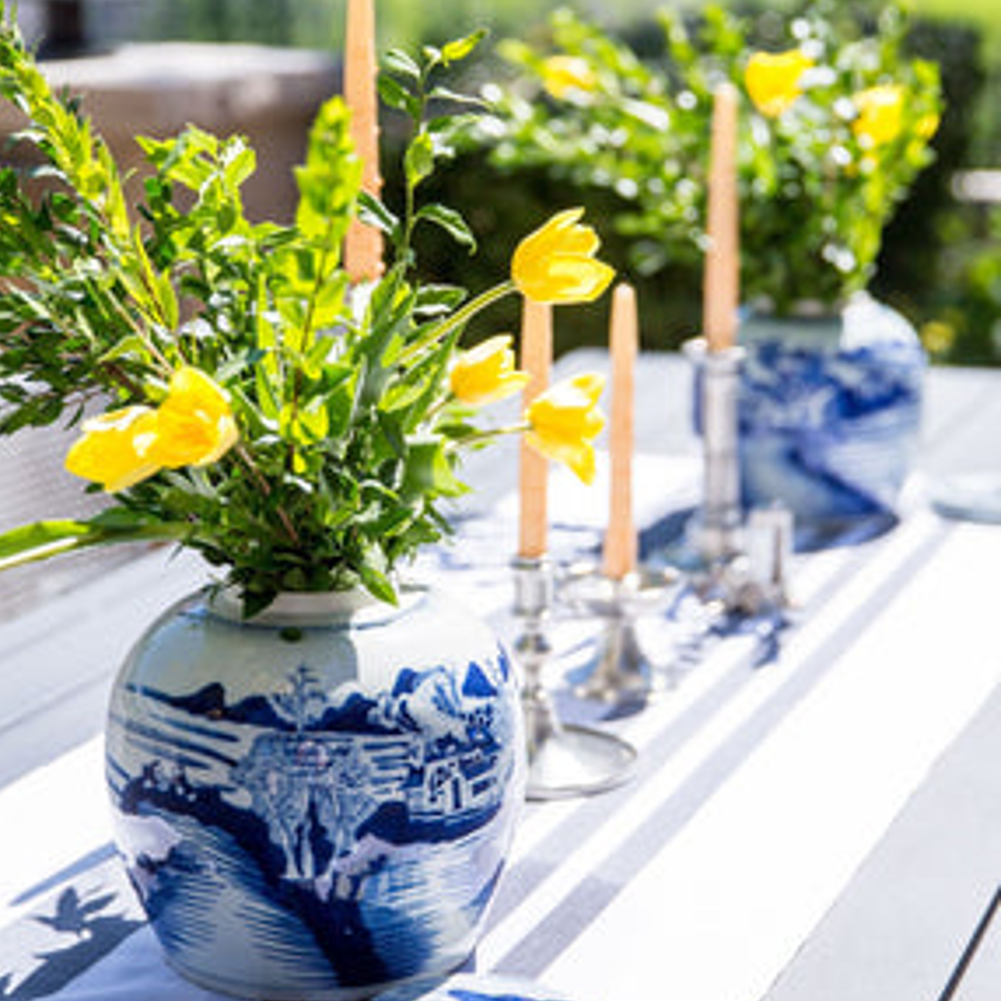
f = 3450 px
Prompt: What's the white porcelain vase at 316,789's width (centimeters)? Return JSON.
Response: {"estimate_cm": 25.9}

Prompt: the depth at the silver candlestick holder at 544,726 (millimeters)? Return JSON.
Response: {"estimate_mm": 2445}

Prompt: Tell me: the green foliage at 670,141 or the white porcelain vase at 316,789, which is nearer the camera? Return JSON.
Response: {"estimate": "white porcelain vase"}

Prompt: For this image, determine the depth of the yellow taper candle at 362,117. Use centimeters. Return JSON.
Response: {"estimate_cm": 214.9}

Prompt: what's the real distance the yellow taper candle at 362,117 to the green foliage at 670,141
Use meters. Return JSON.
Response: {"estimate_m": 0.898}

